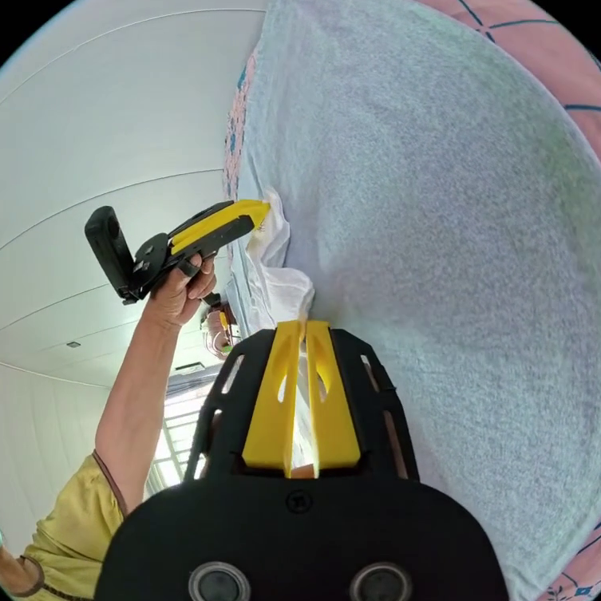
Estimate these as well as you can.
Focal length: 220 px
Camera distance of the spot at pixel (468, 397)? (in centimetres)
Answer:
8.1 cm
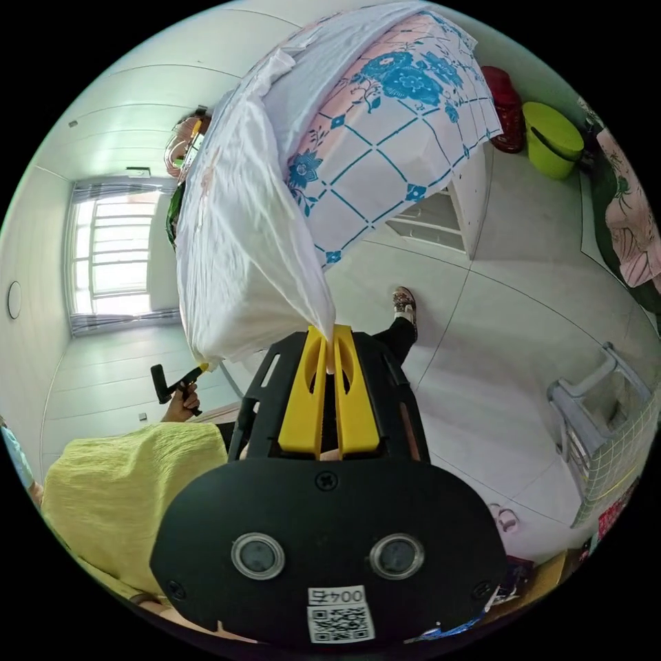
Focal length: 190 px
Camera distance of the spot at pixel (460, 313)? (in centimetres)
Answer:
66.6 cm
